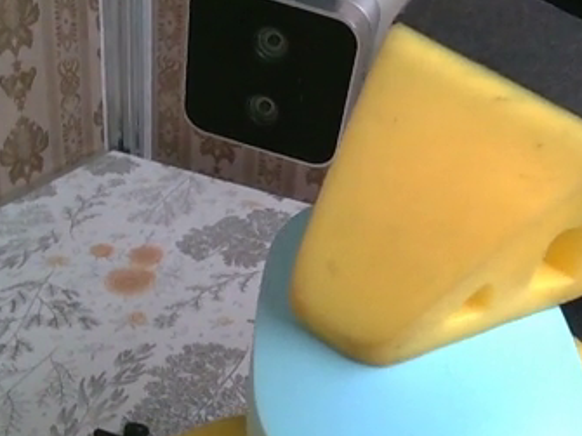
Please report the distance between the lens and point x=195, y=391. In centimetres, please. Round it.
48 cm
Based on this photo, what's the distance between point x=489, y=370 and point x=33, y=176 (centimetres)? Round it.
76 cm
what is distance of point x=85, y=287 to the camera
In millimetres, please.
583 mm
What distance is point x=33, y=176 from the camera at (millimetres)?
775 mm
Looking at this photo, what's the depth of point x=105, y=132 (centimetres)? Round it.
87 cm
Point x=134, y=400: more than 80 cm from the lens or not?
no
